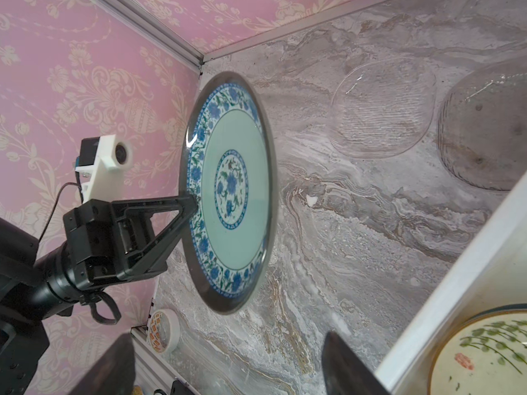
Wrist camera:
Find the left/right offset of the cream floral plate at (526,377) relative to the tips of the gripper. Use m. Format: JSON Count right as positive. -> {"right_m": 0.264}
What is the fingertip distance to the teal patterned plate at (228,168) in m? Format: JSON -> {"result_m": 0.139}
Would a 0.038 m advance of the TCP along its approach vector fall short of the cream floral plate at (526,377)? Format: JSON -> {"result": true}
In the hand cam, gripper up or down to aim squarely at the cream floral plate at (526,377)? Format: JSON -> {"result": "down"}
